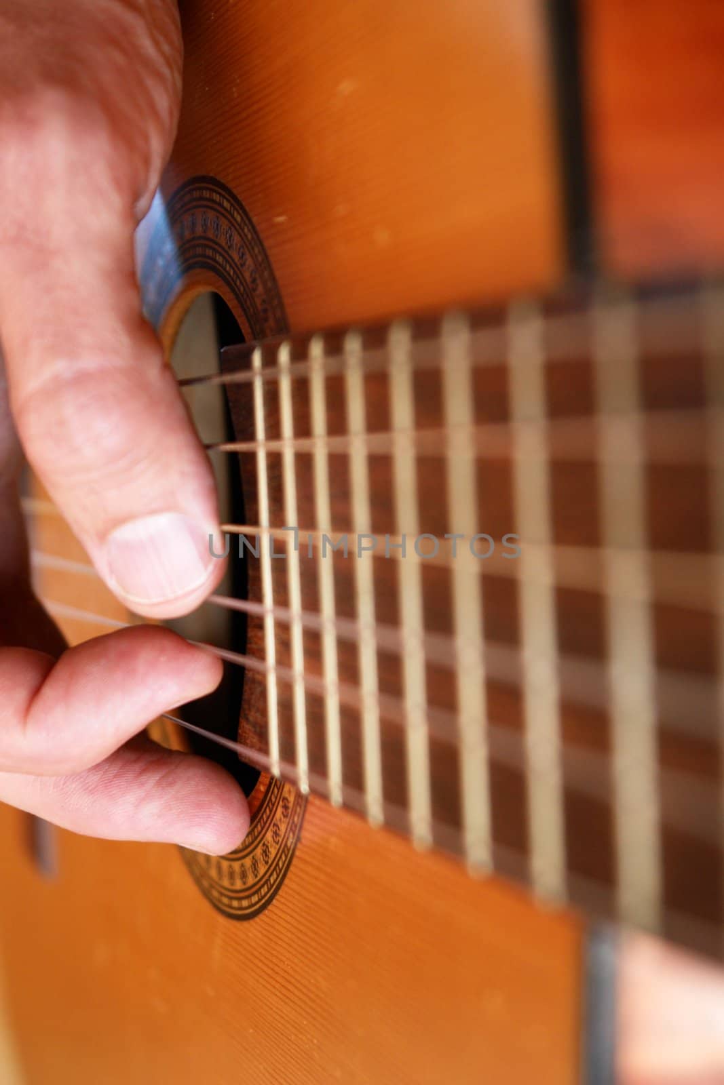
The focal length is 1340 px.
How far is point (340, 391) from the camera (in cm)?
15.1
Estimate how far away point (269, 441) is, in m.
0.166
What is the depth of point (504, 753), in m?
0.134
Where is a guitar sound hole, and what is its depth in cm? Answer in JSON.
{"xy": [214, 618], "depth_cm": 21.1}
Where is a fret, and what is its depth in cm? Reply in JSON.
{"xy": [627, 618], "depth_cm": 12.2}
